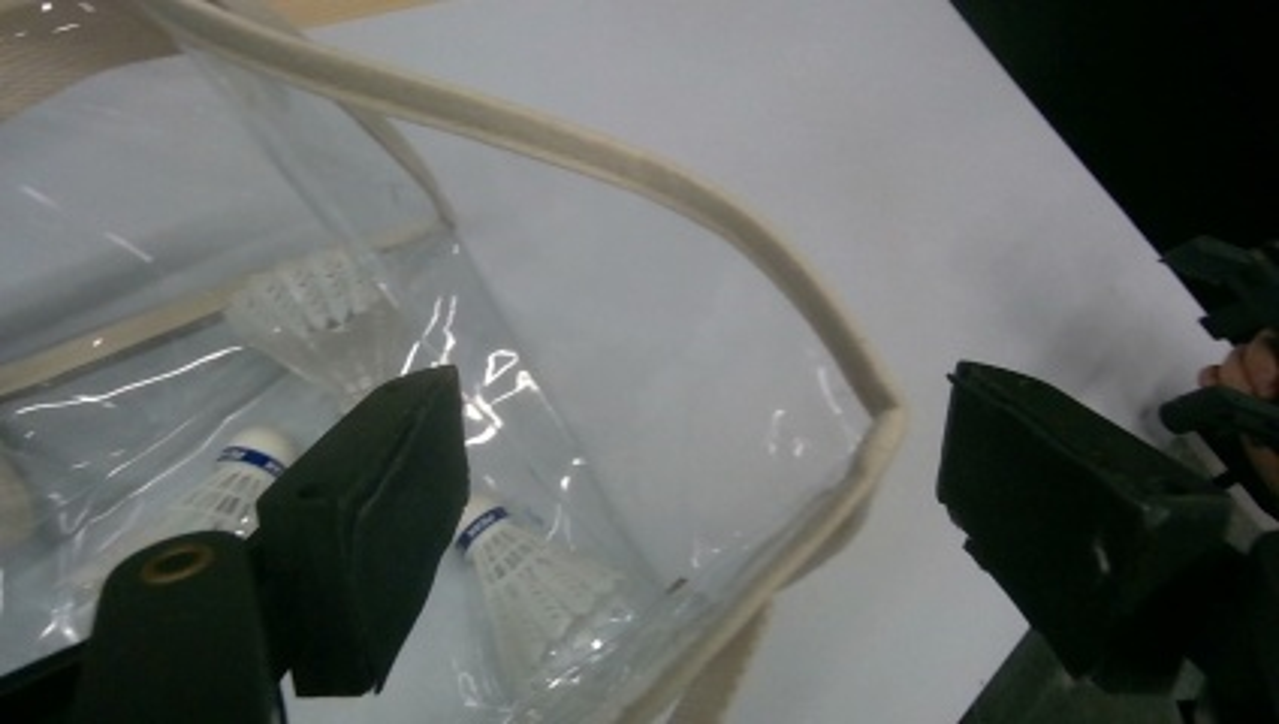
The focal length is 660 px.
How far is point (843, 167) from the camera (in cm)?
46.0
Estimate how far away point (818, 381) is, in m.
0.39
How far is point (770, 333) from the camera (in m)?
0.39
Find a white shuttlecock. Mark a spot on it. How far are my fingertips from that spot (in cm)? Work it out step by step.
Where the fingertips would meet: pixel (696, 405), depth ~ 11.4 cm
White shuttlecock: pixel (312, 312), depth ~ 23.6 cm
Ahead = object depth - fingertip depth = 23.6 - 11.4 = 12.2 cm
Right of the fingertips ~ -12.8 cm
Down from the fingertips ~ -2.5 cm
Total distance = sqrt(ahead**2 + right**2 + down**2) = sqrt(12.2**2 + (-12.8)**2 + (-2.5)**2) = 17.9 cm
